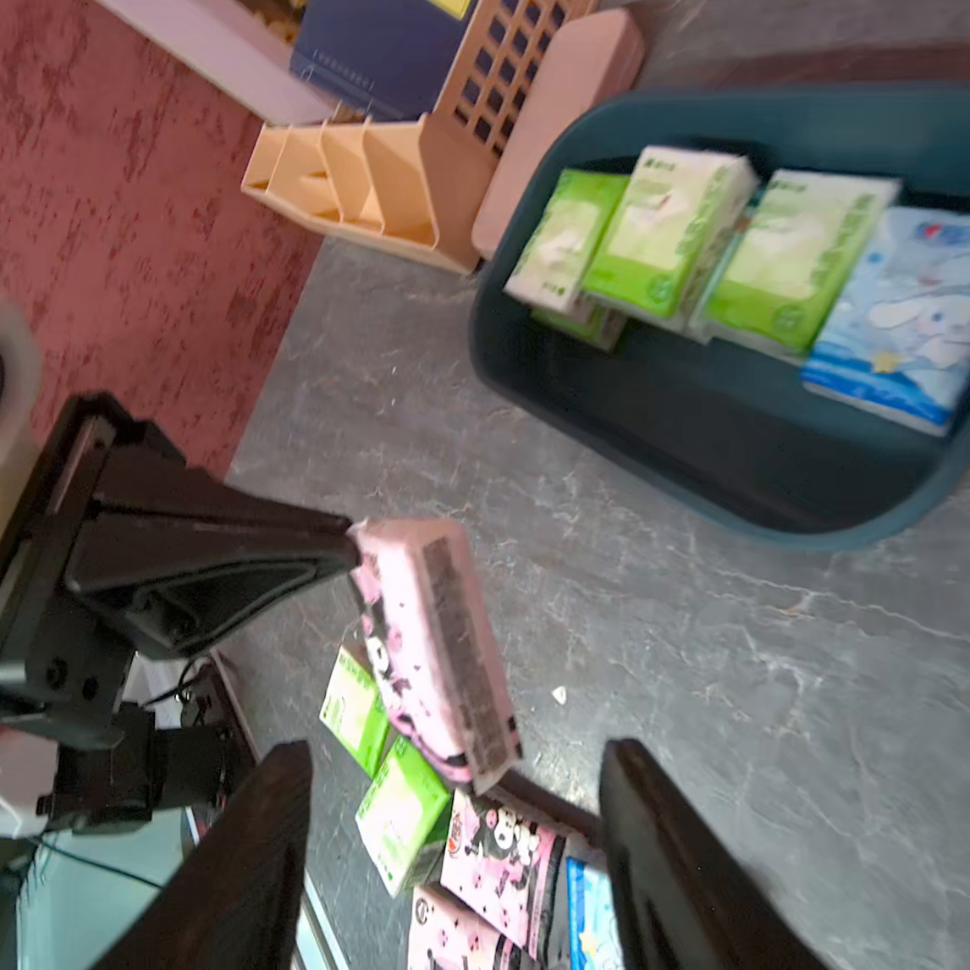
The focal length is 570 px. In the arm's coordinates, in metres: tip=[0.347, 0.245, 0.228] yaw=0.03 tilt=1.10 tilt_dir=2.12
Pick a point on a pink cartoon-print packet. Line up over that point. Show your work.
Pink cartoon-print packet: at (426, 625)
Where the gripper would land: (809, 748)
Error right in the image ≈ -0.045 m
Error up in the image ≈ 0.030 m
Image right, in the arm's axes = (cos(yaw), sin(yaw)) = (cos(0.03), sin(0.03)) = (1.000, 0.030)
Image up, in the arm's axes = (-sin(yaw), cos(yaw)) = (-0.030, 1.000)
Move = error right · image right + error up · image up = -0.045 · (1.000, 0.030) + 0.030 · (-0.030, 1.000) = (-0.046, 0.029) m
Goal = tip + move = (0.347, 0.245) + (-0.046, 0.029) = (0.301, 0.274) m
Length of the move = √((-0.046)² + 0.029²) = 0.054 m
Lined up to begin with (within 0.02 m)? 0.054 ≥ 0.02, so no
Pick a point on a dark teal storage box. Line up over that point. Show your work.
Dark teal storage box: at (809, 474)
Where the gripper would land: (809, 748)
Error right in the image ≈ 0.025 m
Error up in the image ≈ 0.103 m
Image right, in the arm's axes = (cos(yaw), sin(yaw)) = (cos(0.03), sin(0.03)) = (1.000, 0.030)
Image up, in the arm's axes = (-sin(yaw), cos(yaw)) = (-0.030, 1.000)
Move = error right · image right + error up · image up = 0.025 · (1.000, 0.030) + 0.103 · (-0.030, 1.000) = (0.022, 0.104) m
Goal = tip + move = (0.347, 0.245) + (0.022, 0.104) = (0.369, 0.349) m
Length of the move = √(0.022² + 0.104²) = 0.106 m
Lined up to begin with (within 0.02 m)? 0.106 ≥ 0.02, so no
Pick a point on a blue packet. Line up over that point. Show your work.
Blue packet: at (945, 266)
Where the gripper would land: (809, 748)
Error right in the image ≈ 0.090 m
Error up in the image ≈ 0.154 m
Image right, in the arm's axes = (cos(yaw), sin(yaw)) = (cos(0.03), sin(0.03)) = (1.000, 0.030)
Image up, in the arm's axes = (-sin(yaw), cos(yaw)) = (-0.030, 1.000)
Move = error right · image right + error up · image up = 0.090 · (1.000, 0.030) + 0.154 · (-0.030, 1.000) = (0.085, 0.157) m
Goal = tip + move = (0.347, 0.245) + (0.085, 0.157) = (0.432, 0.402) m
Length of the move = √(0.085² + 0.157²) = 0.179 m
Lined up to begin with (within 0.02 m)? 0.179 ≥ 0.02, so no
